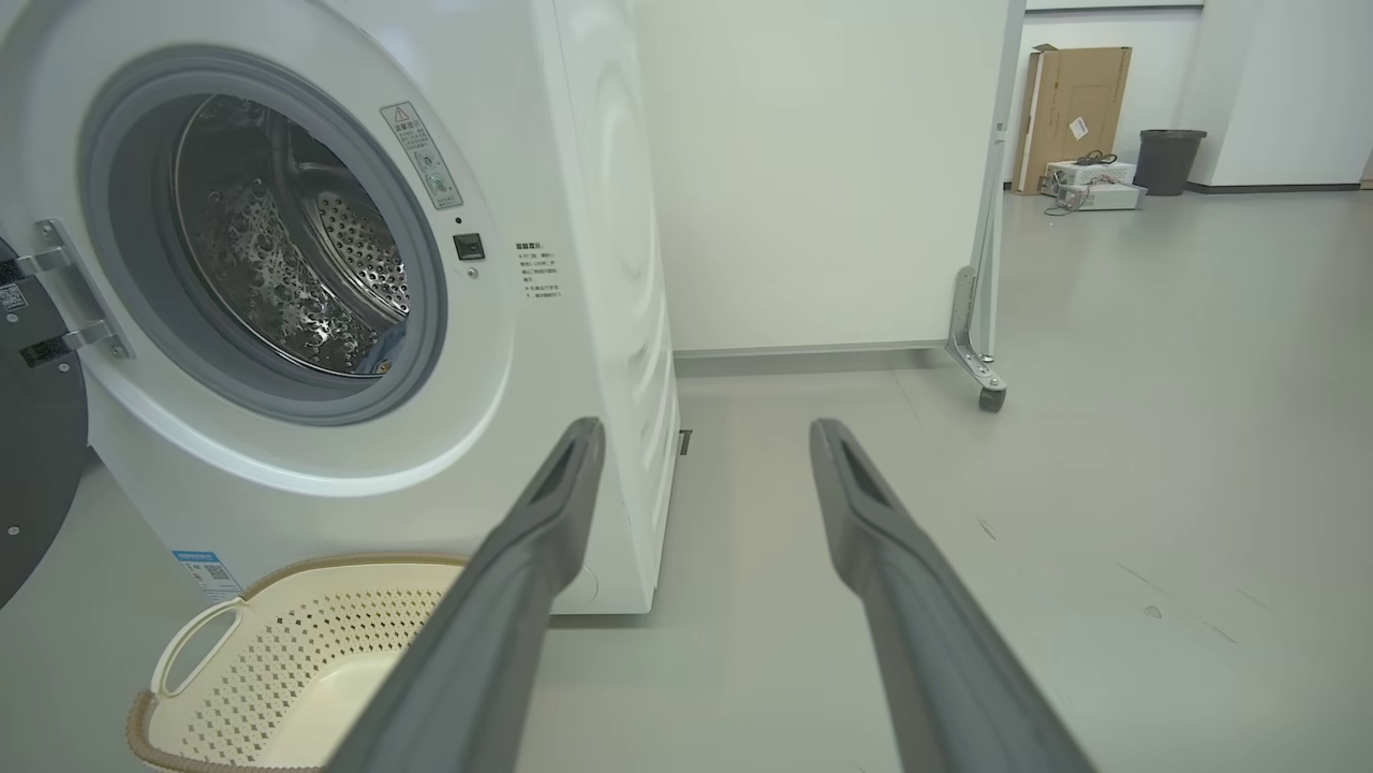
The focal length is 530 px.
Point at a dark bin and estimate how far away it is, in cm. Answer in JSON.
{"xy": [1170, 146], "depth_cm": 242.9}
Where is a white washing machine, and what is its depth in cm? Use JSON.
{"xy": [330, 186], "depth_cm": 67.0}
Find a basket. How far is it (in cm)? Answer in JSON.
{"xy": [264, 706], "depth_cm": 51.8}
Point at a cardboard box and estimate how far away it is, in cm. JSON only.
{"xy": [1075, 82], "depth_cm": 257.6}
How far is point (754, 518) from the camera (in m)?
0.767
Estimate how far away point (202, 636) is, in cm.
64.6
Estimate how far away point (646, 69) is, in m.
0.857
